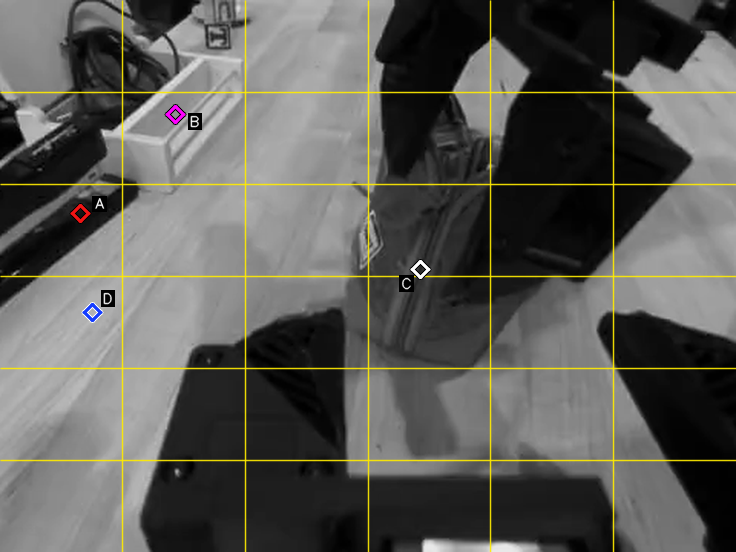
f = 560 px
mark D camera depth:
32.0cm
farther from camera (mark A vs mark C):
mark A
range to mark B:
47.8cm
